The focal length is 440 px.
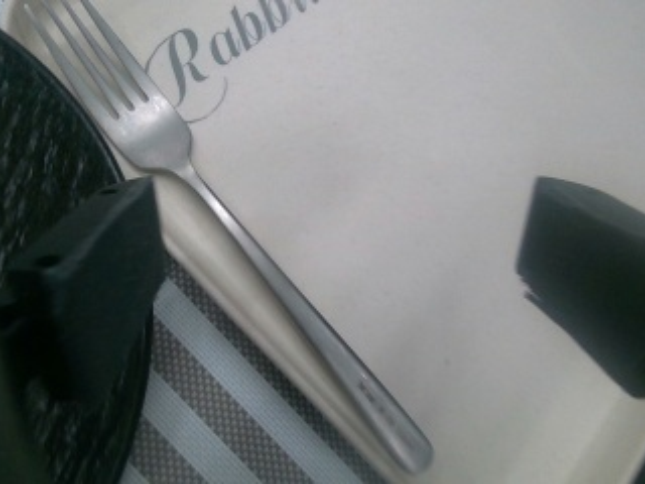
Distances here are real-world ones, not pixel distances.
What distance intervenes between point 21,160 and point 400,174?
0.125 meters

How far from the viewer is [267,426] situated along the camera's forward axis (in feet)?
0.463

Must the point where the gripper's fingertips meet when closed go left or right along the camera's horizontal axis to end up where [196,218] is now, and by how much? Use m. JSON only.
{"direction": "left", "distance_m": 0.045}

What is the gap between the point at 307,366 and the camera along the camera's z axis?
142 millimetres

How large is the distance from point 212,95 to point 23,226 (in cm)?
7.5

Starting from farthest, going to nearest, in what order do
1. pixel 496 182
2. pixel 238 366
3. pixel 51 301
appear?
pixel 496 182, pixel 238 366, pixel 51 301

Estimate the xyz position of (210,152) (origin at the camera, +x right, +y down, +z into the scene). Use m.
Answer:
(-0.039, -0.031, 0.153)

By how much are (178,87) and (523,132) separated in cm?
14.1

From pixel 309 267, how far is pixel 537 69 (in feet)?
0.459

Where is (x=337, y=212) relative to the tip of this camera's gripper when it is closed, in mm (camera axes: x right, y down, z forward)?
(3, -6, 52)

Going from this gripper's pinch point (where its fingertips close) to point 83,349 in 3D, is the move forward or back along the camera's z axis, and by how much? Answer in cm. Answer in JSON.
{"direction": "back", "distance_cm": 3.8}

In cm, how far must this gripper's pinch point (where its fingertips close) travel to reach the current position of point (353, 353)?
6.1

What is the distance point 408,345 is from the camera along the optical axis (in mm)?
157

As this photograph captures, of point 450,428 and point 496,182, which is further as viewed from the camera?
point 496,182

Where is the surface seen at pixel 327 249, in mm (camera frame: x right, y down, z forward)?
(2, 3, 156)

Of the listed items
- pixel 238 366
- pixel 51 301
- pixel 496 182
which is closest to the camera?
pixel 51 301

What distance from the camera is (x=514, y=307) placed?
17.1 cm

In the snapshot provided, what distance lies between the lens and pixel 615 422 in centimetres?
17.1

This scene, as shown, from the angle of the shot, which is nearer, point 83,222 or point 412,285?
point 83,222

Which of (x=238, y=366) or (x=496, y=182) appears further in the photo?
(x=496, y=182)

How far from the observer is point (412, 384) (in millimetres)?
155

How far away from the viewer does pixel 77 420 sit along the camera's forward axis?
0.111m

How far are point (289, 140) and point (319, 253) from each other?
0.043 metres

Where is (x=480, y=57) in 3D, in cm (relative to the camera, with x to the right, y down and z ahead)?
(6.9, -8.0, 19.0)

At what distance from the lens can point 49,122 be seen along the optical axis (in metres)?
0.124

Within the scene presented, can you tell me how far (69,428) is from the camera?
110mm

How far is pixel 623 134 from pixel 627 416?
0.407 ft
